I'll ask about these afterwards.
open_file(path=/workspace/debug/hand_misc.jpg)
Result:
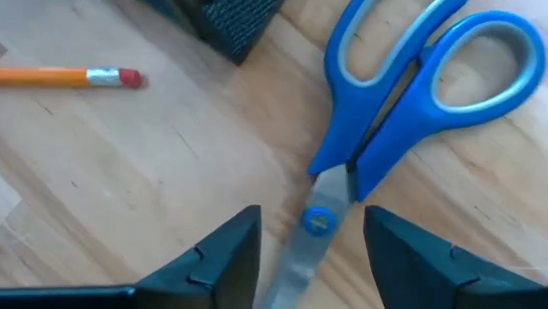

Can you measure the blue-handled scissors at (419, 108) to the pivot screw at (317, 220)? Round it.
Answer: Roughly 6 centimetres.
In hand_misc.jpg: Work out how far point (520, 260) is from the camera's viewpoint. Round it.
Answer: Roughly 12 centimetres.
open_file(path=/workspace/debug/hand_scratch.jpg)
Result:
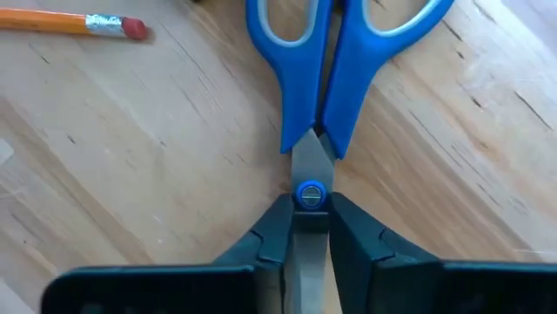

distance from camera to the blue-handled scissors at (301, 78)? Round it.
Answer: Roughly 10 centimetres.
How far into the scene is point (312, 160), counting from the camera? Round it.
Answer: Roughly 10 centimetres.
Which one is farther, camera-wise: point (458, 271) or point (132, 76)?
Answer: Point (132, 76).
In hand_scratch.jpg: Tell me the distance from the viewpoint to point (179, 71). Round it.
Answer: Roughly 11 centimetres.
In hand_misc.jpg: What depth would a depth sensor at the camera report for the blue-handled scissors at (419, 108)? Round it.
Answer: Roughly 12 centimetres.
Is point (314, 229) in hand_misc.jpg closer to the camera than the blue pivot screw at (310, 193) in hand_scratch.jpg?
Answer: No.
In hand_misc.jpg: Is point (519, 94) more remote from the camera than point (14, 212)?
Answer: No.
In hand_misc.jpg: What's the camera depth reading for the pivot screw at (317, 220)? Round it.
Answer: Roughly 12 centimetres.
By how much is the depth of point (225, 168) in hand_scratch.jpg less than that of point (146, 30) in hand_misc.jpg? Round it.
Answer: 3 centimetres.
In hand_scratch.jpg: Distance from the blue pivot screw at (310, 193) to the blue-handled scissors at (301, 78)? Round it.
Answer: Roughly 4 centimetres.
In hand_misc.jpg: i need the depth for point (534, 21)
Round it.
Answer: Roughly 12 centimetres.
